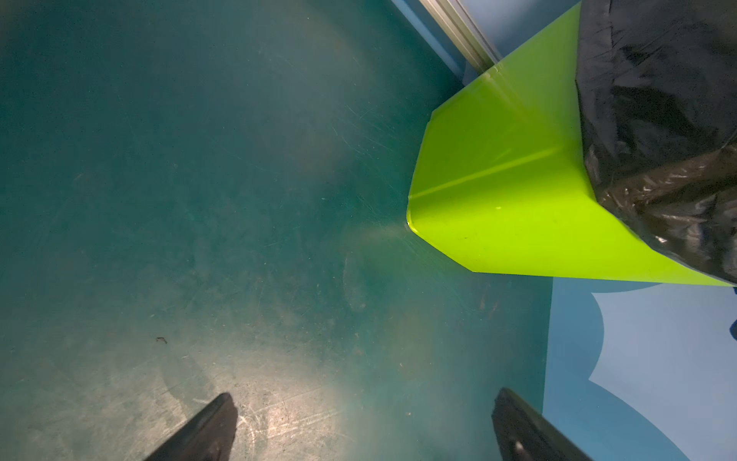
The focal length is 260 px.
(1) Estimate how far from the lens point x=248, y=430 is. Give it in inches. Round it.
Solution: 11 in
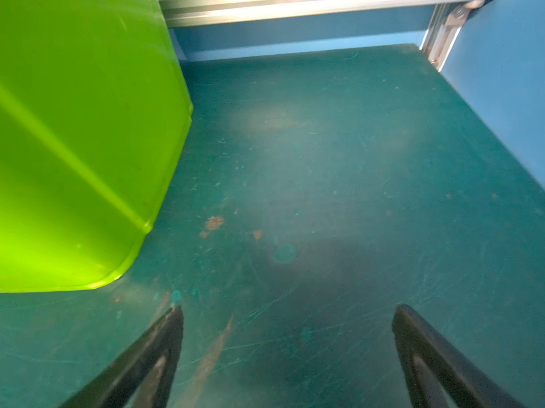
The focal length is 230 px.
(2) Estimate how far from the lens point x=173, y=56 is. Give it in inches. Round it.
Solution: 9 in
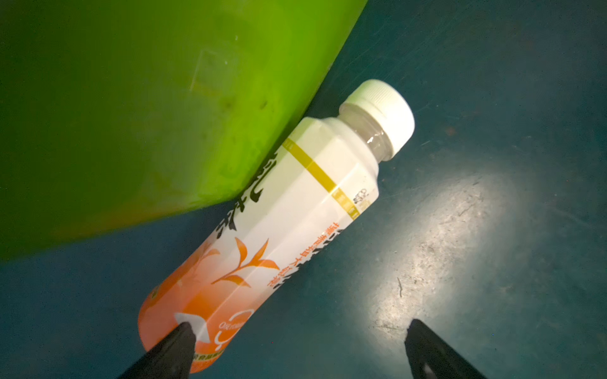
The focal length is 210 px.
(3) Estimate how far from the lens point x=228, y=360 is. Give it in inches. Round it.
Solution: 7 in
